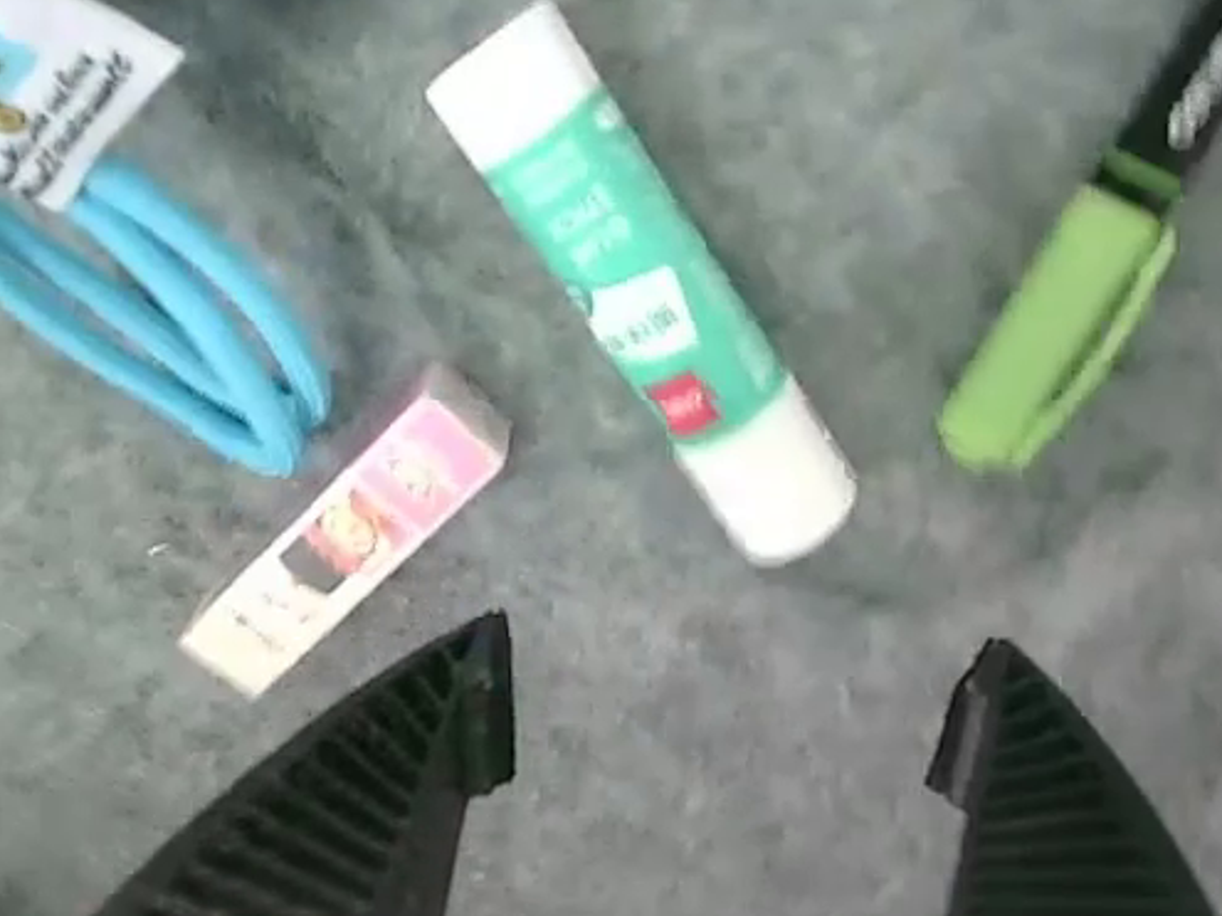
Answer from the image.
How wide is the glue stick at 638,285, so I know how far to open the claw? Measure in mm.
about 19 mm

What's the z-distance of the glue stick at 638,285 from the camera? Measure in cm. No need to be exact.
about 15 cm

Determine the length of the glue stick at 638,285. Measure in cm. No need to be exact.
about 8 cm

